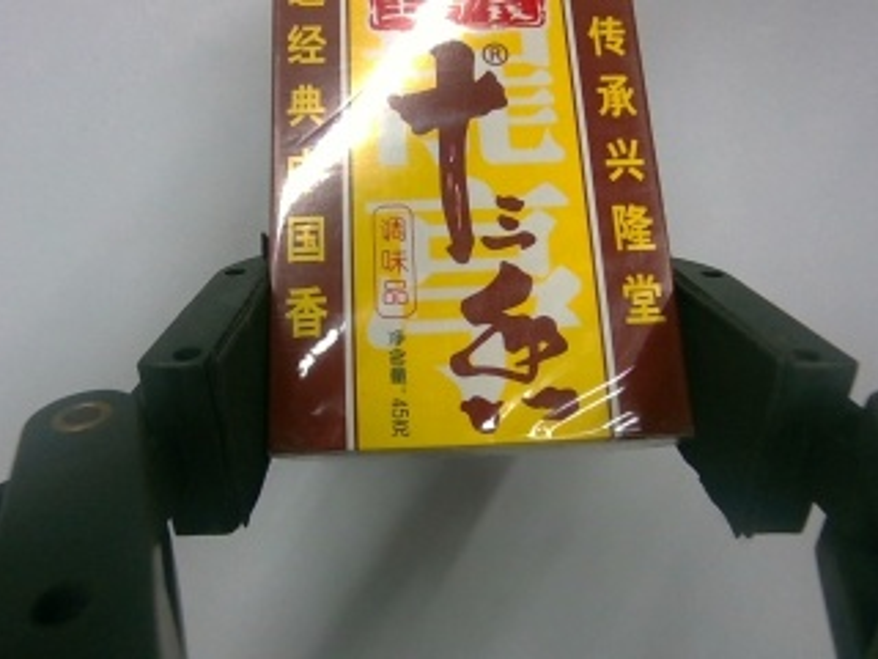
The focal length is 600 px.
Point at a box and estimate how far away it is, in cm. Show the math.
Position in the image: (473, 325)
Edge pixels: (272, 226), (662, 221)
Size in the image = √((662 - 272)² + (226 - 221)²) = 390 px
Actual size ≈ 5.4 cm
Depth = focal length · actual size / size in the image = 600 · 5.4 / 390 = 8.3 cm
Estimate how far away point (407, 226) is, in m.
0.081
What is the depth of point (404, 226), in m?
0.081
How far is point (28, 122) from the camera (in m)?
0.146
